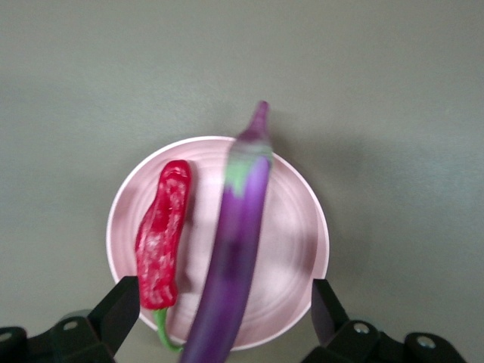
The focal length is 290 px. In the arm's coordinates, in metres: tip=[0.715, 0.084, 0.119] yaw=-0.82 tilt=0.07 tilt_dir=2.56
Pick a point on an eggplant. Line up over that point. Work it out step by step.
Eggplant: at (235, 250)
Spot straight below the gripper: (236, 256)
Offset right in the picture ≈ -0.001 m
Offset up in the picture ≈ 0.005 m
Picture right, in the arm's axes = (cos(yaw), sin(yaw)) = (cos(-0.82), sin(-0.82)) = (0.682, -0.731)
Picture up, in the arm's axes = (-sin(yaw), cos(yaw)) = (0.731, 0.682)
Move = offset right · picture right + offset up · picture up = -0.001 · (0.682, -0.731) + 0.005 · (0.731, 0.682) = (0.003, 0.004) m
New position = tip + move = (0.715, 0.084) + (0.003, 0.004) = (0.718, 0.088) m
Length of the move = √(0.003² + 0.004²) = 0.005 m
Lined up already (within 0.02 m)? 0.005 < 0.02, so yes
